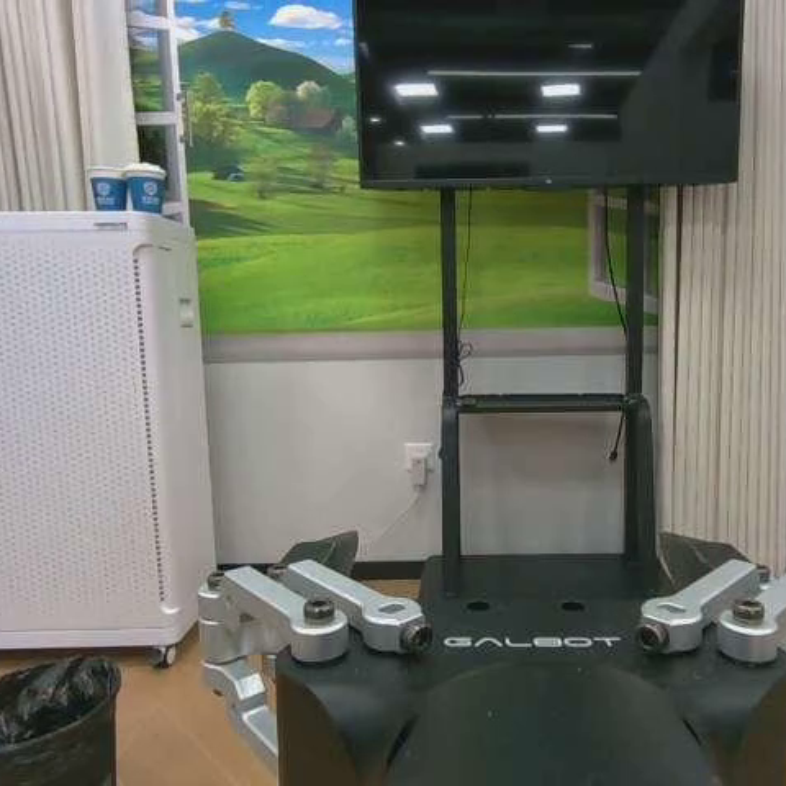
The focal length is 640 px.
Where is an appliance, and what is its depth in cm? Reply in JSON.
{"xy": [87, 523], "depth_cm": 148.0}
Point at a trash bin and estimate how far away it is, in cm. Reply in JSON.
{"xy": [12, 721], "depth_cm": 99.5}
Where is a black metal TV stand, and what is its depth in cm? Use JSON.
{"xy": [641, 552], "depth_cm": 169.4}
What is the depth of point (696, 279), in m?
1.791
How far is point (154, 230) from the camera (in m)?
1.435
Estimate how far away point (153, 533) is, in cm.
148.8
